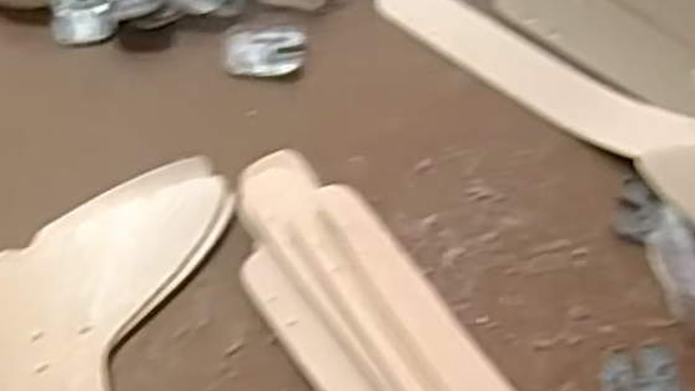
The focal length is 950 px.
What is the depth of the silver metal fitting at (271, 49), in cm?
49.3
